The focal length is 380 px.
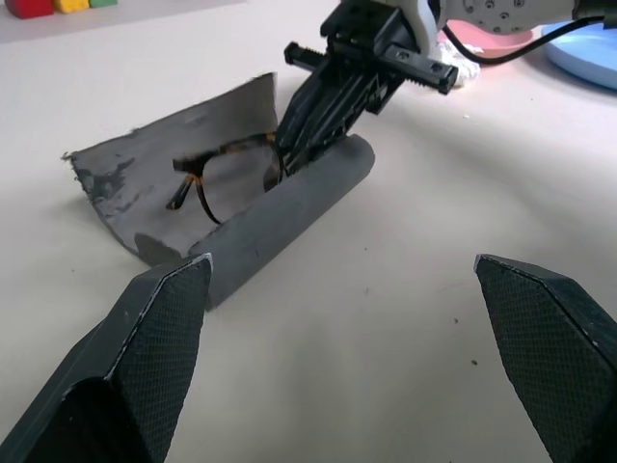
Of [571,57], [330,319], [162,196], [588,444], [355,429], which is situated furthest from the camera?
[571,57]

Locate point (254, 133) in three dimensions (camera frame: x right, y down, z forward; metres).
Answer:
(-0.039, -0.073, 0.278)

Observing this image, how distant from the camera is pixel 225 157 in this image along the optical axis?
0.271 m

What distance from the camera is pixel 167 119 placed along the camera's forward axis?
0.236 metres

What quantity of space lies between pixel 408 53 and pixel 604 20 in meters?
0.122

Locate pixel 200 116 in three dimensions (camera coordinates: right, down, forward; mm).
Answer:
(-70, -77, 248)

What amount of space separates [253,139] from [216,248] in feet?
0.410

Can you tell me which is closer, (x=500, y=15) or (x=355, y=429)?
(x=355, y=429)

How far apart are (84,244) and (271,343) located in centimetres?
12.3

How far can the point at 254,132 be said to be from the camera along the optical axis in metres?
0.278

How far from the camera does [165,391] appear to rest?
71 mm

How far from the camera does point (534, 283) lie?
76 mm

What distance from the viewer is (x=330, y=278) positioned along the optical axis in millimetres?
209

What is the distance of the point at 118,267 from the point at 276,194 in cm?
9.4

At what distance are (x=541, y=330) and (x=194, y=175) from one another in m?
0.227

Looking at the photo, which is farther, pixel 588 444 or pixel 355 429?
pixel 355 429

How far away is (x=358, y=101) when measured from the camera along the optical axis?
0.231 meters

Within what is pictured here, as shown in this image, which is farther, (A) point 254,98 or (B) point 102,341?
(A) point 254,98

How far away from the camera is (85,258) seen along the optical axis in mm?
205

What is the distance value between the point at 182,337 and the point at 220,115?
0.205m

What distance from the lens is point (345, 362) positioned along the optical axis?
17.4 cm

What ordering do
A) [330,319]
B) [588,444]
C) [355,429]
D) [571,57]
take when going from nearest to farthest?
[588,444] → [355,429] → [330,319] → [571,57]

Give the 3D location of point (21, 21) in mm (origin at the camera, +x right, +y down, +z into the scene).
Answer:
(-354, -263, 465)
